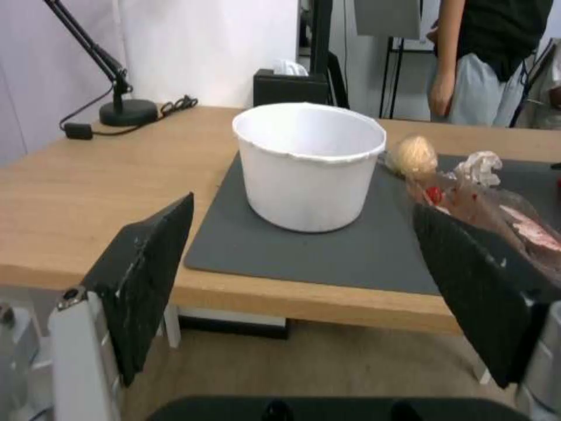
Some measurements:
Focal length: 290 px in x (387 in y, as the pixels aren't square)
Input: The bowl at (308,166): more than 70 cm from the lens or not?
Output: no
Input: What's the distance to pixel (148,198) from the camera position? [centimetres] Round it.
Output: 46
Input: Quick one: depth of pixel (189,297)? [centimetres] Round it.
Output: 33
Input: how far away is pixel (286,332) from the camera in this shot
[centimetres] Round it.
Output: 127
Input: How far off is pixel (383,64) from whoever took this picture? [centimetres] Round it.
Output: 304
